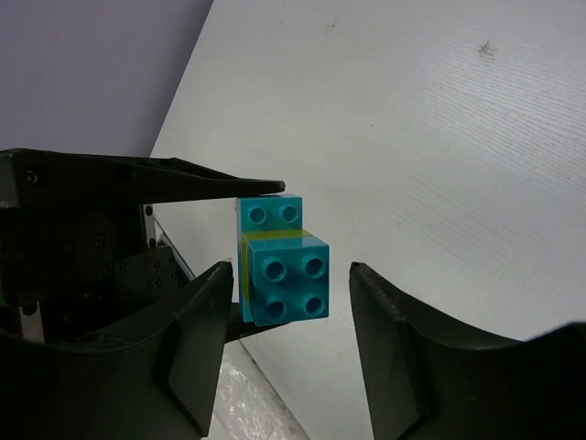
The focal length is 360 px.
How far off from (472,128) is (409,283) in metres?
0.156

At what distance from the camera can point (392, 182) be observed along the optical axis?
375 millimetres

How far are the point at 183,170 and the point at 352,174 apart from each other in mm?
243

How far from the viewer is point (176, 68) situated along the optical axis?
2.239ft

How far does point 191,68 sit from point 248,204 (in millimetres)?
562

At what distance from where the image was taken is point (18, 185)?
13.2 centimetres

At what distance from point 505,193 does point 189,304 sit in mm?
302

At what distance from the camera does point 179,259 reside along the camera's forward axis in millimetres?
601

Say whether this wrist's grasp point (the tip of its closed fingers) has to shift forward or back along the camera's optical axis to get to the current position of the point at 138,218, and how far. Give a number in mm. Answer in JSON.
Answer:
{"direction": "forward", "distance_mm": 62}

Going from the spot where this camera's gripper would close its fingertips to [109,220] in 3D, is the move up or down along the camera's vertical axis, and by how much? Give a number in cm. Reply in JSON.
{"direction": "up", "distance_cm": 2.0}

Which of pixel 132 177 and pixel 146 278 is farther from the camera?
pixel 146 278

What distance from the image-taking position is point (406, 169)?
0.367 metres

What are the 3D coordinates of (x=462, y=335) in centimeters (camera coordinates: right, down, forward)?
(3.4, 2.3, 7.1)

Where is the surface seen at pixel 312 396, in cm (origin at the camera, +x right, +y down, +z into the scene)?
(2.6, 20.4, 41.3)

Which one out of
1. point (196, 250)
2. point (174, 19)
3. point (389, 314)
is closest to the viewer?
point (389, 314)

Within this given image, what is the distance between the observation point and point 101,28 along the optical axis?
0.575 meters

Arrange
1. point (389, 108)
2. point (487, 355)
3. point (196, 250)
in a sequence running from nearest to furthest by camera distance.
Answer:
1. point (487, 355)
2. point (389, 108)
3. point (196, 250)

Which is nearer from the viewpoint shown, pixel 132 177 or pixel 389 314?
pixel 389 314

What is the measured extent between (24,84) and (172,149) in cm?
23.9

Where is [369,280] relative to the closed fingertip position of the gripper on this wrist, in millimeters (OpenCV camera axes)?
(26, -1, -32)

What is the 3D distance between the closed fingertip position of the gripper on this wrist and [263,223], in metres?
0.035

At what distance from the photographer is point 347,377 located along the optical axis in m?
0.386

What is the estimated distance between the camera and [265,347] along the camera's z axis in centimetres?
46.7

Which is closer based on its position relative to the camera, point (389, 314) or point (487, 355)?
point (487, 355)

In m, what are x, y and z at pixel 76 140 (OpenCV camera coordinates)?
(-0.384, -0.140, 0.644)

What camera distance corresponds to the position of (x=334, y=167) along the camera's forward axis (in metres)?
0.424

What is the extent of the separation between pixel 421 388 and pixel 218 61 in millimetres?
620
